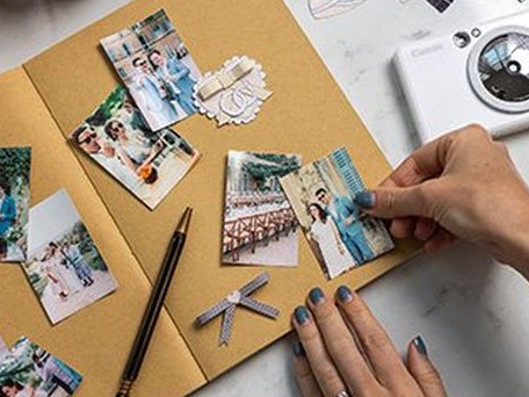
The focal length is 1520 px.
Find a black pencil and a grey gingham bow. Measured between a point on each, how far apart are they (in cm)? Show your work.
Black pencil: pixel (153, 311), depth ≈ 97.4 cm
Grey gingham bow: pixel (232, 307), depth ≈ 98.0 cm
Difference in the image plane ≈ 5.0 cm
Depth difference = 98.0 - 97.4 = 0.6 cm
Total distance = √(difference in the image plane² + depth difference²) = √(5.0² + 0.6²) = 5.0 cm
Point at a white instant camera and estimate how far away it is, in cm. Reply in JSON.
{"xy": [494, 77], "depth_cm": 101.1}
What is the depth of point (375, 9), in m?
1.030
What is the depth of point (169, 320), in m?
0.982
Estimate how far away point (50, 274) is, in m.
0.985
